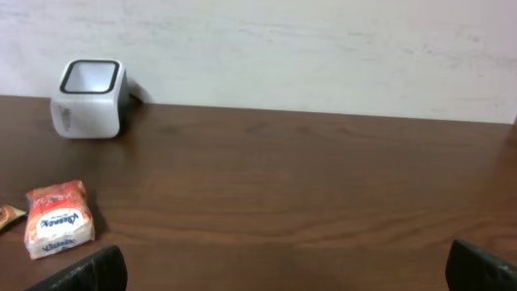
Prompt: would 8 cm of forward travel leave the gripper short of the snack bag seen at (60, 224)
Write 1 for yes and 0 for no.
Response: 1

Prompt: How far is the snack bag seen at (60, 224) displaced sideways from the gripper fingers? Round it.
Response: Estimate: 20 cm to the left.

